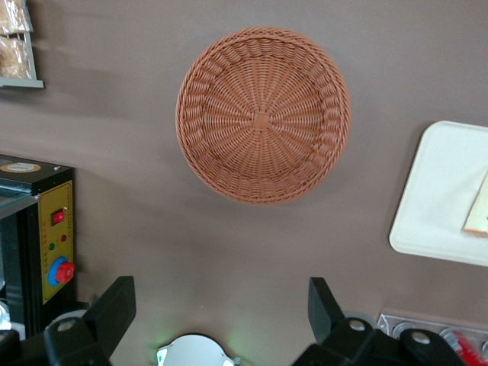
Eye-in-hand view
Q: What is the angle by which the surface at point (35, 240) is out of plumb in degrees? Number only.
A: 27
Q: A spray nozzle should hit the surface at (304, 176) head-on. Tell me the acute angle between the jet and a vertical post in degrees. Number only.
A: 52
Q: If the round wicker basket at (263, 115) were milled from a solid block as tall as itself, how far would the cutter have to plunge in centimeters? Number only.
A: 4.5
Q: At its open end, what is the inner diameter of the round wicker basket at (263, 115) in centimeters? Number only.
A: 27.6
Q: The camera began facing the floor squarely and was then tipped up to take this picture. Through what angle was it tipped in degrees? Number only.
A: 17
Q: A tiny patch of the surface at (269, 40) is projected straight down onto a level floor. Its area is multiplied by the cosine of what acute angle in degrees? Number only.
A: 56
